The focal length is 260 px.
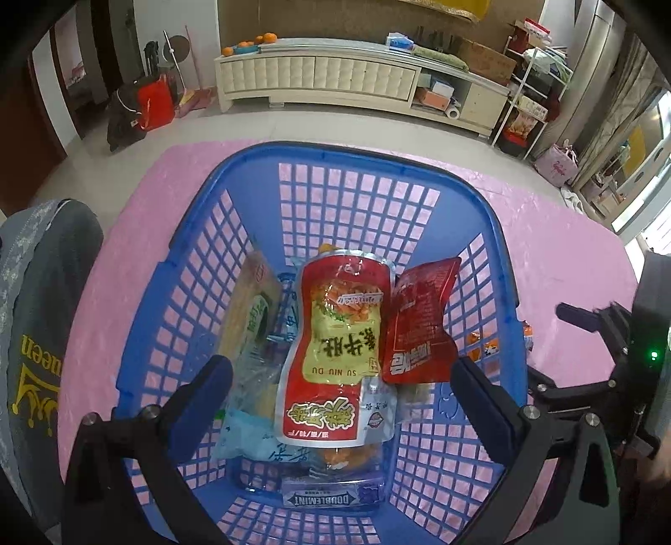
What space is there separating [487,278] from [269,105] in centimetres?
160.2

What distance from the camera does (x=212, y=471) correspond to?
132 millimetres

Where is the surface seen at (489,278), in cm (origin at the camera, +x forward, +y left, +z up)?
(12.5, -8.3, 0.1)

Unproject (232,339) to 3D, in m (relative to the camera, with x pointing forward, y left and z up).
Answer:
(0.157, 0.071, -0.039)

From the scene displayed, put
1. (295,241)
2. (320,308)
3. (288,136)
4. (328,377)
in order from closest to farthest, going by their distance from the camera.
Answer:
(328,377), (320,308), (295,241), (288,136)

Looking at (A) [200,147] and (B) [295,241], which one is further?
(A) [200,147]

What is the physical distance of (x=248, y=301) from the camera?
0.574ft

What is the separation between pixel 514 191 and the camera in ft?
1.214

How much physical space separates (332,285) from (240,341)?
0.243 feet

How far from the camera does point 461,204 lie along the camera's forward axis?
151 mm

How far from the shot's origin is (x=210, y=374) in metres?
0.086

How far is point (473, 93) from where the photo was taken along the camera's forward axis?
103.9 cm

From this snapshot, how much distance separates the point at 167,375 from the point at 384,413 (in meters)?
0.133

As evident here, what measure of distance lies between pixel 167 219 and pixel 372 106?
4.519ft

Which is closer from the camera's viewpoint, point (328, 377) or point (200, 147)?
point (328, 377)

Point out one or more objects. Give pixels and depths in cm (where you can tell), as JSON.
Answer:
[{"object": "Doublemint gum pack", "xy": [331, 496], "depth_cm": 13.8}, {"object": "blue plastic basket", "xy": [357, 159], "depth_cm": 15.0}, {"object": "dark red pack", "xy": [419, 330], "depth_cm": 15.4}, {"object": "grey garment", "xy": [37, 335]}]

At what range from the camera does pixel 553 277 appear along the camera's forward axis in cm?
28.8

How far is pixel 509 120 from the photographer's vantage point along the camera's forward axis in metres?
1.105
